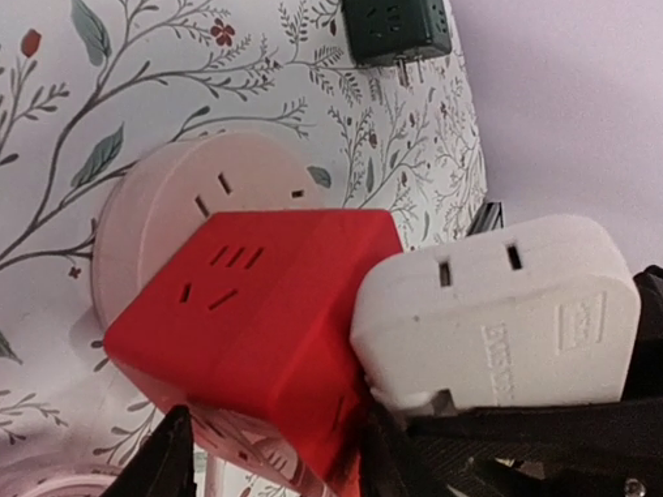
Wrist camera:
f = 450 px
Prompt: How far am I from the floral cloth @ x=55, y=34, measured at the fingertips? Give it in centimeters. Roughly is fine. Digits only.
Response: 13

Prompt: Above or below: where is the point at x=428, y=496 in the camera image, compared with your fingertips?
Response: below

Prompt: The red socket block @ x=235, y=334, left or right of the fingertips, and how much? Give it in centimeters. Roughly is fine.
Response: left 1

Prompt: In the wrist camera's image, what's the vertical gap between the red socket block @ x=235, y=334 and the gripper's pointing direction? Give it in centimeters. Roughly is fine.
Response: up 2

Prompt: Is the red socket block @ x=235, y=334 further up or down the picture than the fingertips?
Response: up

